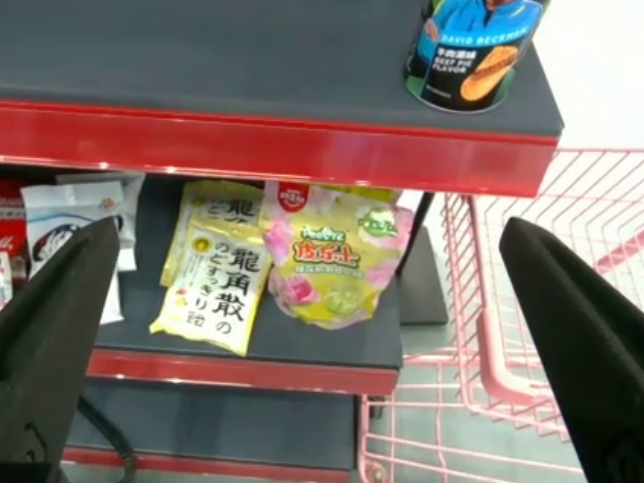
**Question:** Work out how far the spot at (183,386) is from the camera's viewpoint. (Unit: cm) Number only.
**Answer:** 100.2

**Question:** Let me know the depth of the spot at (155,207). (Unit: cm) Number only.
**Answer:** 75.8

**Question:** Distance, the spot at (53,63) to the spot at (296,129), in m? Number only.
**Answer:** 0.166

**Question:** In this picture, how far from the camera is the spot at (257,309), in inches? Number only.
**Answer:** 26.9

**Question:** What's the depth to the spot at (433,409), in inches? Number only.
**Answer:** 43.9

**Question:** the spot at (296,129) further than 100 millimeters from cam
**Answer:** Yes.

